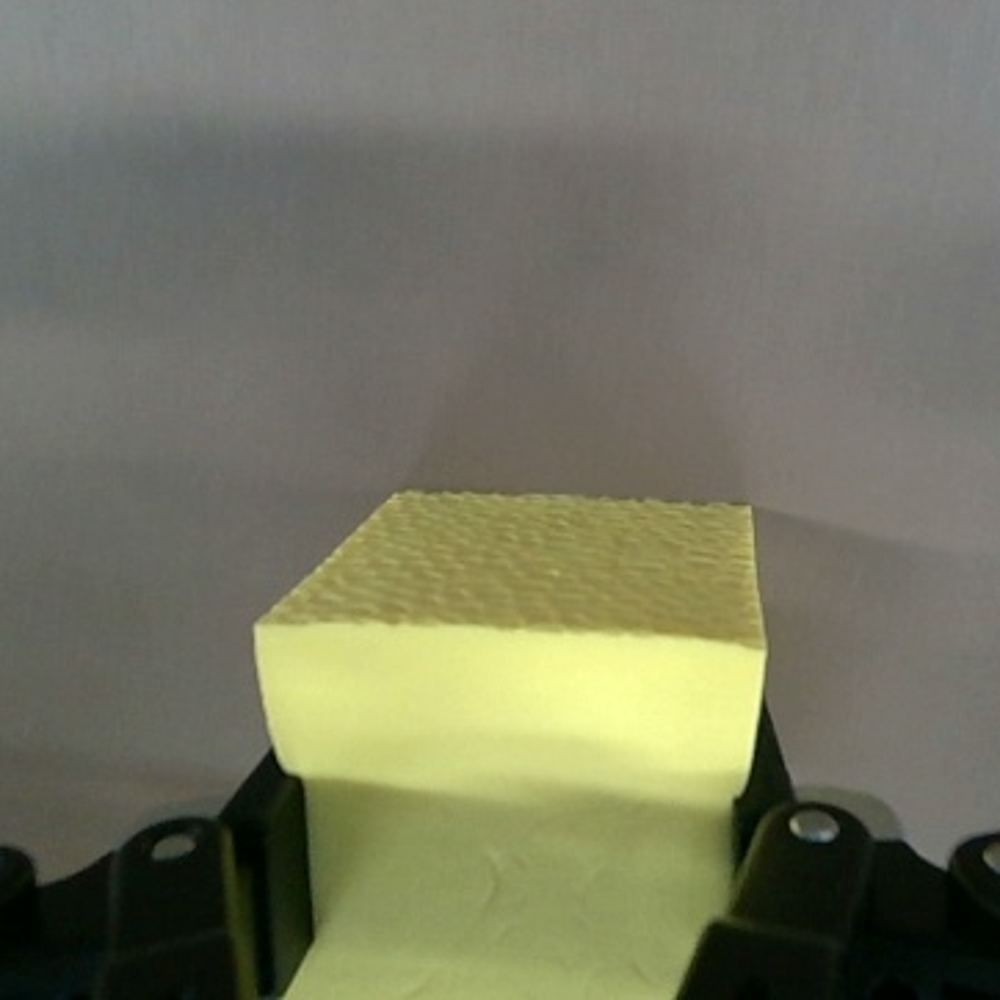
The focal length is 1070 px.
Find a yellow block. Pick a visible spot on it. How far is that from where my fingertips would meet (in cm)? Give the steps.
Where the fingertips would meet: at (533, 730), depth ≈ 16.4 cm
Yellow block: at (515, 683), depth ≈ 11.9 cm
Forward = object depth − fingertip depth = 11.9 − 16.4 = -4.5 cm
Right of the fingertips ≈ 0.1 cm
Down from the fingertips ≈ -2.1 cm
Total distance = √(forward² + right² + down²) = √((-4.5)² + 0.1² + (-2.1)²) = 5.0 cm
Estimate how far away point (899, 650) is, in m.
0.179
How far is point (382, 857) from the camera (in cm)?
12.5
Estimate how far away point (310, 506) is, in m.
0.181
